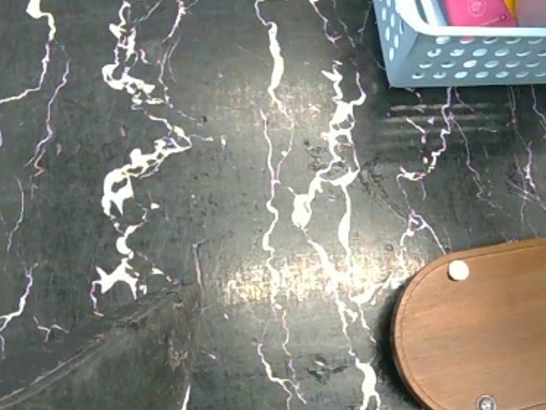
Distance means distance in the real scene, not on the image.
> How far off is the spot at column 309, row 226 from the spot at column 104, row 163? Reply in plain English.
My estimate is 0.123 meters.
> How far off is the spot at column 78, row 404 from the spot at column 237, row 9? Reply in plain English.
My estimate is 0.364 meters.
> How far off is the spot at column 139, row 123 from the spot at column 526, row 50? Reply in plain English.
My estimate is 0.238 meters.
